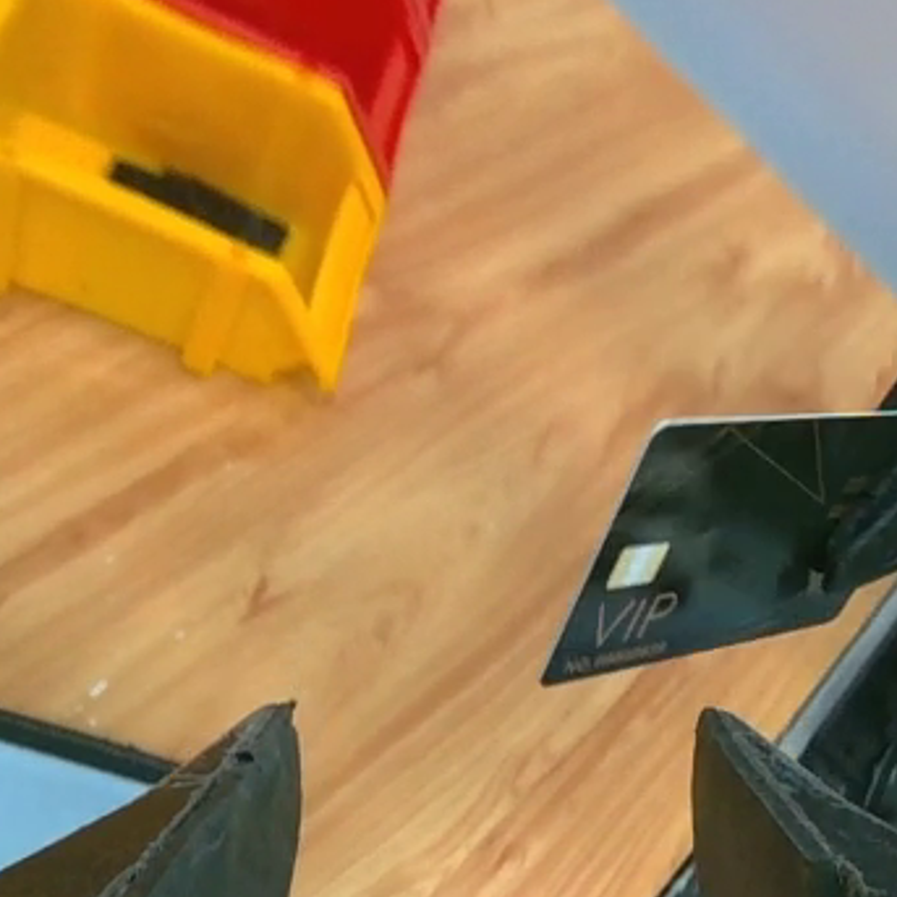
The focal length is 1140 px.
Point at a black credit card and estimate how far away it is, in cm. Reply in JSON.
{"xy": [702, 579], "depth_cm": 20.0}
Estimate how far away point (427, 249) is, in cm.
58.8
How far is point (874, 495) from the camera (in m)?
0.21
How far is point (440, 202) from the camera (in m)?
0.61
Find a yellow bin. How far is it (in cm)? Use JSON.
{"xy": [147, 95], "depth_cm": 50.2}
